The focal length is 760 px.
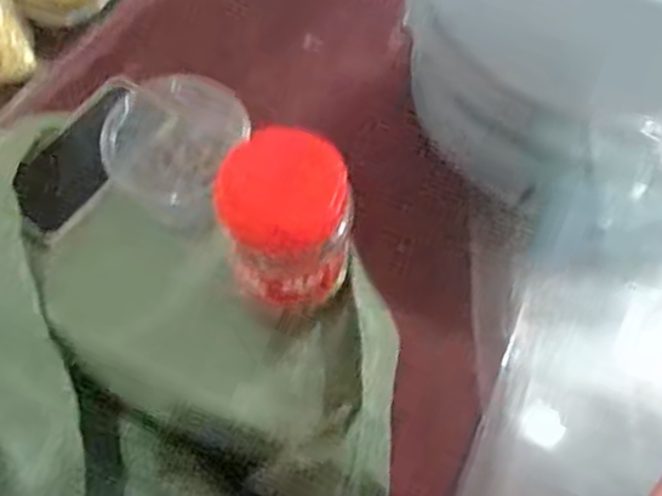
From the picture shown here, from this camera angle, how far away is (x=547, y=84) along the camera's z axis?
565 mm

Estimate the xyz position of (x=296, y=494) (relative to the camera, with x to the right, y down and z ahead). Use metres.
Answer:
(-0.025, 0.176, 0.550)

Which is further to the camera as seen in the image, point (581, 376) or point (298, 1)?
point (298, 1)

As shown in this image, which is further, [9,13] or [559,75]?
[9,13]

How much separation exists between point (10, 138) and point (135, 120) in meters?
0.101

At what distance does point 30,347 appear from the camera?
1.920 feet

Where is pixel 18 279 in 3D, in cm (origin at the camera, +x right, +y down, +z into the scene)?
(-24.3, 2.4, 57.7)

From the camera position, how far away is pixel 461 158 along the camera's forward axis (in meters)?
0.608

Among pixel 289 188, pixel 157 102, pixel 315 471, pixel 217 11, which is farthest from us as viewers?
pixel 217 11

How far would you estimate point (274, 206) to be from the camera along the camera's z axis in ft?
1.623

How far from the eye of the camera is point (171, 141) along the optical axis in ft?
2.087

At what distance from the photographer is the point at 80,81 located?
26.67 inches

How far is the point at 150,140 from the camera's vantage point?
63.0 cm

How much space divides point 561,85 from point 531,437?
0.252 meters

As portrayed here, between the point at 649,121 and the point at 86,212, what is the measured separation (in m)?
0.440

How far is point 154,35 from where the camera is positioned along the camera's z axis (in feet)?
2.301

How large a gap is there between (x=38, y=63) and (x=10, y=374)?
28.3cm

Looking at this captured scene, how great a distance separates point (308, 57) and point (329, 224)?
26.2 cm

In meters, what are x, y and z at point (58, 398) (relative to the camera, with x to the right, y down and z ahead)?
(-0.217, 0.119, 0.596)

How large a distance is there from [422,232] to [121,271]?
249 mm

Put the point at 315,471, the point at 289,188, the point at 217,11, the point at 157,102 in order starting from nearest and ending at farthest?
the point at 289,188
the point at 315,471
the point at 157,102
the point at 217,11

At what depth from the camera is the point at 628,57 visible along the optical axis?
0.540 m

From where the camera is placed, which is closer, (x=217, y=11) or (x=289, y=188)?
(x=289, y=188)
